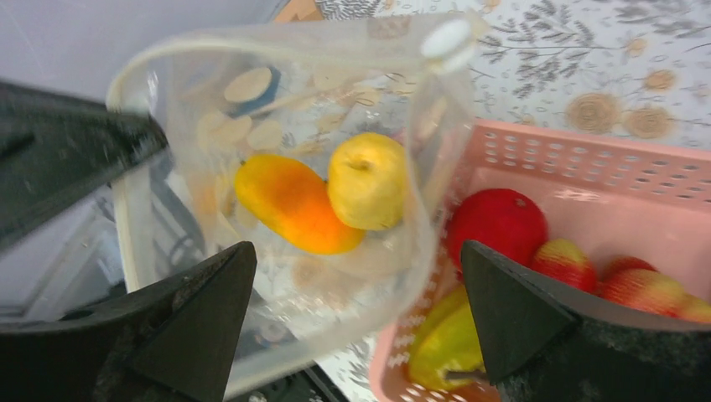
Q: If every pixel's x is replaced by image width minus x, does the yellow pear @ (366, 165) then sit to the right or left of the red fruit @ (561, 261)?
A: right
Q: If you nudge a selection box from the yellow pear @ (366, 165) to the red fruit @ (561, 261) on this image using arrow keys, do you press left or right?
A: right
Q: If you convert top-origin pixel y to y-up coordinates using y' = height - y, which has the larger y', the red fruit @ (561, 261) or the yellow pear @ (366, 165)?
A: the yellow pear
